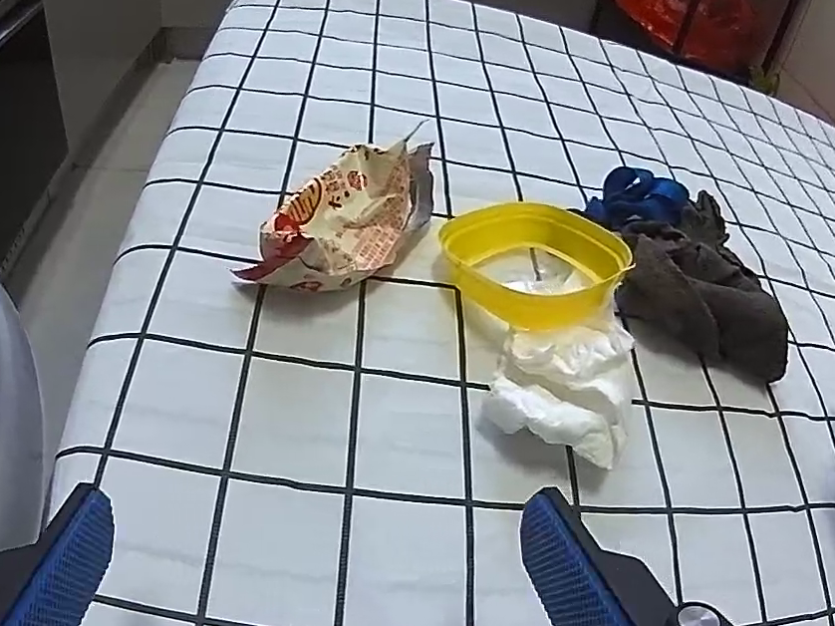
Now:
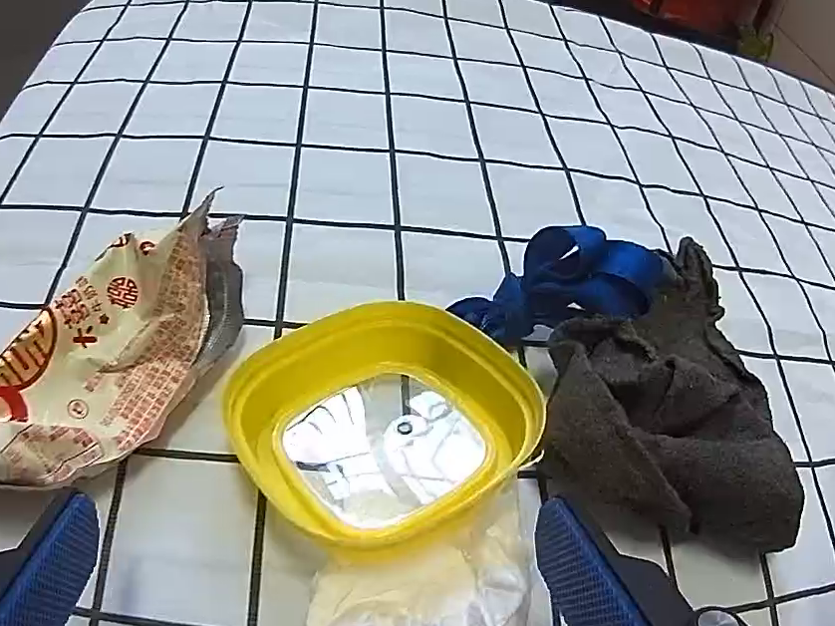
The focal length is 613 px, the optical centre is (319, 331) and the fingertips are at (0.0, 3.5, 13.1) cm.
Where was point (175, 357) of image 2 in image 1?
[391, 225]
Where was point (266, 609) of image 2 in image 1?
[470, 369]
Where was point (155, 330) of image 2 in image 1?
[383, 203]
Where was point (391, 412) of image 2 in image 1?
[527, 270]
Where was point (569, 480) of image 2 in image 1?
[642, 313]
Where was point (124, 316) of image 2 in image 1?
[358, 194]
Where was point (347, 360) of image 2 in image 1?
[500, 236]
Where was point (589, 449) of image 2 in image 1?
[655, 281]
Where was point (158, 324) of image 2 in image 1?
[385, 200]
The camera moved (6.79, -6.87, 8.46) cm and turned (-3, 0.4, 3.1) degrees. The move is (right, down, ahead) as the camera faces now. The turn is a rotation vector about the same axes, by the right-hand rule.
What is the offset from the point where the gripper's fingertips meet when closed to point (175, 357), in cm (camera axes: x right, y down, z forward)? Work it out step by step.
In image 1: (391, 225)
Lens distortion: small
Without the rotation = (391, 225) rotated by (3, -0.4, -3.1) degrees = (381, 188)
Disparity in x = 381 − 175 = 206 px
Pixels from centre = 381 − 319 = 62 px
Depth = (focal length × move right − pixels from centre × move ahead) ÷ disparity = (613 × 6.79 − 62 × 8.46) ÷ 206 = (4162.27 − 524.52) ÷ 206 = 3637.75 ÷ 206 = 17.7 cm
Right of the camera = (x − centre x) × depth ÷ focal length = (175 − 319) × 17.7 ÷ 613 = -4.2 cm
Down from the camera = (y − centre y) × depth ÷ focal length = (357 − 331) × 17.7 ÷ 613 = 0.8 cm
Offset = (right, down, depth) − fingertips = (-4.2, 0.8, 17.7) − (0.0, 3.5, 13.1) = (-4.2, -2.7, 4.6) cm
Between the fingers? no
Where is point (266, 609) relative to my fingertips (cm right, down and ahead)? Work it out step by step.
In image 1: (470, 369)
Lens distortion: too large to triangulate
Depth by eye ≈ 13.9 cm
Right of the camera ≈ -1.3 cm
Down from the camera ≈ 6.8 cm
Offset = (right, down, depth) − fingertips = (-1.3, 6.8, 13.9) − (0.0, 3.5, 13.1) = (-1.3, 3.3, 0.8) cm
Between the fingers? no
